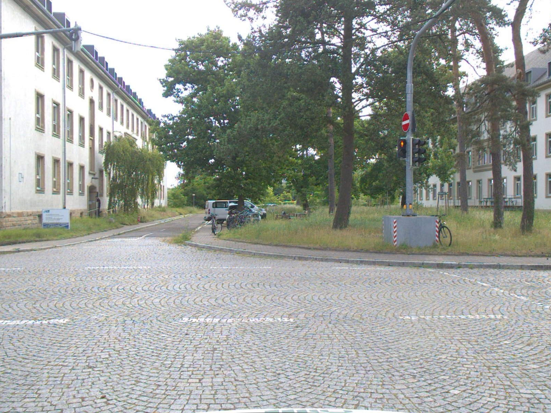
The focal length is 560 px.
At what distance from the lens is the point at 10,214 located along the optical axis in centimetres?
2832

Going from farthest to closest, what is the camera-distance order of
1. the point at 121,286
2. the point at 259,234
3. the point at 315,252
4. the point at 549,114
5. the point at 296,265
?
the point at 549,114 > the point at 259,234 > the point at 315,252 > the point at 296,265 > the point at 121,286

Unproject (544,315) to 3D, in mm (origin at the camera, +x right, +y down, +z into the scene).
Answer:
(3730, 1447, 7691)

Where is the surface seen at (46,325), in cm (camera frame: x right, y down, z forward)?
(-292, 145, 711)

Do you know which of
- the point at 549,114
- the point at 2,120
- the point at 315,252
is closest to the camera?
the point at 315,252

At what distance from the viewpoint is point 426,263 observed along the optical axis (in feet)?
49.1

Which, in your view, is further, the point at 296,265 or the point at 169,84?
the point at 169,84

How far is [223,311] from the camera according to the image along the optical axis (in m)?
8.13

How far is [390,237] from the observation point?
700 inches

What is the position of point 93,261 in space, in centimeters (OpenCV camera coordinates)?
(-494, 143, 1517)

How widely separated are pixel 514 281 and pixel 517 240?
878 centimetres

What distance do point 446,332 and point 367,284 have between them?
12.4 feet

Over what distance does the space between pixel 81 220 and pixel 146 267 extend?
77.5 ft

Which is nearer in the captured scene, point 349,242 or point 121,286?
point 121,286

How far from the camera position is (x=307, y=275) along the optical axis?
11.7 m

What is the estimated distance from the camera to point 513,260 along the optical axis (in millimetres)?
14945

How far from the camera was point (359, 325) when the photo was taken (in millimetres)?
7194

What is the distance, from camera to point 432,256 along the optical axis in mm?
16053

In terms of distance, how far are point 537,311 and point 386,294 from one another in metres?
2.34

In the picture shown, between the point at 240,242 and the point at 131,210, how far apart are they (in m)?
27.6

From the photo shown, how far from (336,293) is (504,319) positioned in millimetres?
2938

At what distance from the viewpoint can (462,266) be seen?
14.7 metres
